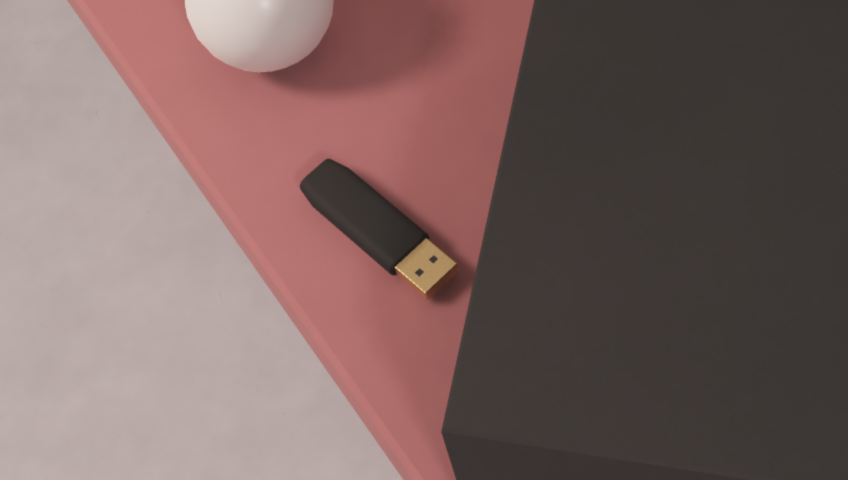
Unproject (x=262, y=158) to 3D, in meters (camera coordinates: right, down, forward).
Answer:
(-0.046, -0.023, 0.398)

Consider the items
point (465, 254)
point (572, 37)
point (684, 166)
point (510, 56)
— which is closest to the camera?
point (684, 166)

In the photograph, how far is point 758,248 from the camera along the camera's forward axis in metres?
0.298

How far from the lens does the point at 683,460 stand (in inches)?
10.93

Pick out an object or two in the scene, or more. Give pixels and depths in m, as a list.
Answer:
- USB stick (377, 227): 0.373 m

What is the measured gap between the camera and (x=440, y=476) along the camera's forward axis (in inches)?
13.58

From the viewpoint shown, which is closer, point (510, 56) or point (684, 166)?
point (684, 166)

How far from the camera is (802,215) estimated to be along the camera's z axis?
0.987 ft

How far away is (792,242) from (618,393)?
5.1 cm

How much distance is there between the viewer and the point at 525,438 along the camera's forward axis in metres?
0.284

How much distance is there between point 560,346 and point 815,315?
54 mm

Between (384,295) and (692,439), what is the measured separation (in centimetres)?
11.5

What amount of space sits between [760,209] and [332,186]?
127 millimetres

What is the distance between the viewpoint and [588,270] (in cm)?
30.1

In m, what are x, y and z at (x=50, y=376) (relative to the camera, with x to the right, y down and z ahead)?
(-0.297, 0.108, 1.098)

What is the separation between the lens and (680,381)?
286mm

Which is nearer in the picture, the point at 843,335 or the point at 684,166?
the point at 843,335

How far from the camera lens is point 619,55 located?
0.327 meters
